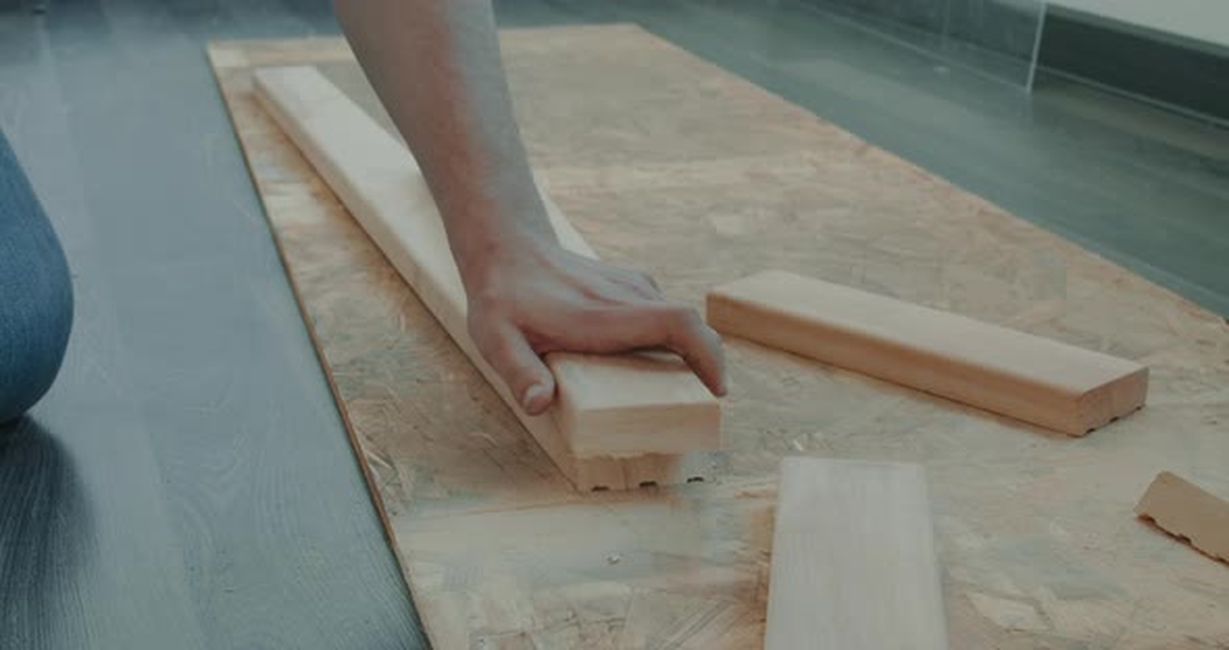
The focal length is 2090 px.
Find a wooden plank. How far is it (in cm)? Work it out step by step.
Pixel: (428, 263)
Opposite edges: (257, 71), (686, 476)
Size in pixels = sqrt((686 - 257)^2 + (476 - 71)^2) = 590 px
Real size: about 33.3 cm
Distance = focal length * real size / size in pixels = 2090 * 33.3 / 590 = 118.0 cm
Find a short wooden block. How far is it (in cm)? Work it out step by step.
Pixel: (934, 351)
Opposite edges: (709, 296), (1142, 405)
Size in pixels = sqrt((1142 - 709)^2 + (405 - 296)^2) = 447 px
Real size: about 24.0 cm
Distance = focal length * real size / size in pixels = 2090 * 24.0 / 447 = 112.2 cm
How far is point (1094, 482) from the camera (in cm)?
103.2
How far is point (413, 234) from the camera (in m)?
1.261
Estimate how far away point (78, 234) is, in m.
1.412
